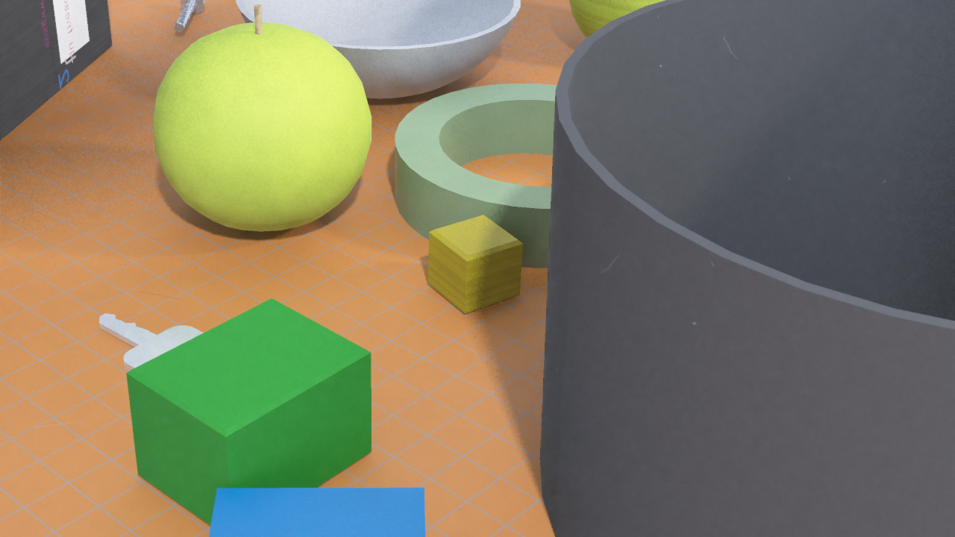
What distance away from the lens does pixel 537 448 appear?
40.2 centimetres

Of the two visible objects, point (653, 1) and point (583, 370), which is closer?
point (583, 370)

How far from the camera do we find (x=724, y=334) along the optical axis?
0.279 m

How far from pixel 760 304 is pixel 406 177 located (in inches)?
9.99

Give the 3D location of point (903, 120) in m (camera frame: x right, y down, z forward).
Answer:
(0.135, -0.047, 0.437)

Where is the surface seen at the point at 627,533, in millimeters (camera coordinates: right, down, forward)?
(36, 63, 328)

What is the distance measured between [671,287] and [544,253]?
20.2 centimetres

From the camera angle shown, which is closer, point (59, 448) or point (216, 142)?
point (59, 448)

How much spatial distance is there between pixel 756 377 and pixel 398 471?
14.2 centimetres

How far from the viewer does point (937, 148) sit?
43.8cm

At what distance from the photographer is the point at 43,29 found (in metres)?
0.584

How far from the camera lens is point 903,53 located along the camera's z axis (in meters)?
0.426

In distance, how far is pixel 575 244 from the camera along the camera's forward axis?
32.0cm

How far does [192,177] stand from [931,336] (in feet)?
0.939

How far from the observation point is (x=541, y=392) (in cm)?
42.6

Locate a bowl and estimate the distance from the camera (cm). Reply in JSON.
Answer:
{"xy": [399, 29], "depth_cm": 66.4}

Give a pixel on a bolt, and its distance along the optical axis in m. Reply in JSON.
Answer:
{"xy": [187, 13], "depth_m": 0.672}

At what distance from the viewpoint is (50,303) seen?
1.506 ft
